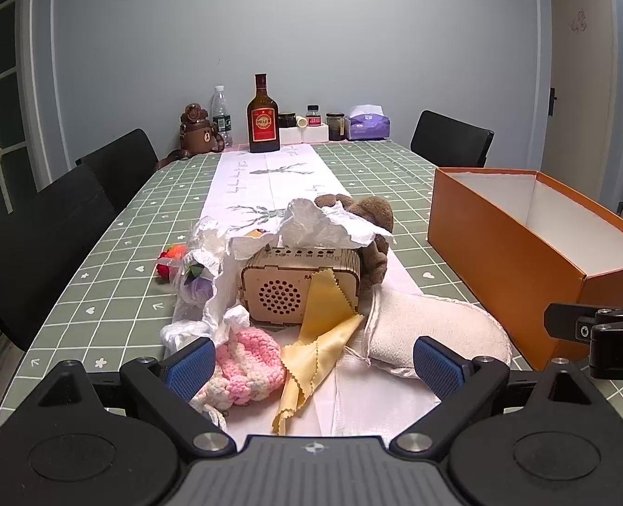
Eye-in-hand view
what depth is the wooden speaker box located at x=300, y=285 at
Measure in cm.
approx. 32.8 cm
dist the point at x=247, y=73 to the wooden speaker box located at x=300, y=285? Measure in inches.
approx. 39.5 in
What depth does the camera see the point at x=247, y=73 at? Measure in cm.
approx. 106.4 cm
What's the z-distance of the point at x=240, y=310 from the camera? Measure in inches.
approx. 10.5 in
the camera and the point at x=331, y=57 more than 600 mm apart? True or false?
true
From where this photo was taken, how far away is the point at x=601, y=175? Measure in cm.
approx. 179.2 cm
